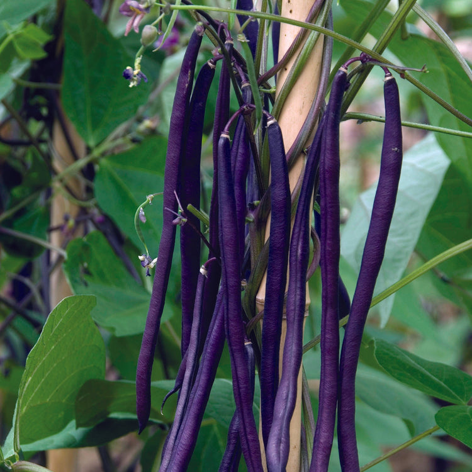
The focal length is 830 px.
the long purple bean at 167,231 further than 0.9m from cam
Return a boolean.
False
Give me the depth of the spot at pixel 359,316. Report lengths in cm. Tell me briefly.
Looking through the camera, the spot at pixel 359,316 is about 35.7cm away.
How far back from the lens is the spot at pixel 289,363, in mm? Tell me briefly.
In camera coordinates, the spot at pixel 289,363 has a depth of 354mm.
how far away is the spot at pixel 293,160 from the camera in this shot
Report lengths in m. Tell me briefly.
The spot at pixel 293,160 sits 0.378m from the camera.
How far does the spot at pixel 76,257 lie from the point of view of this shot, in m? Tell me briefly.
In camera coordinates, the spot at pixel 76,257 has a depth of 0.557m.
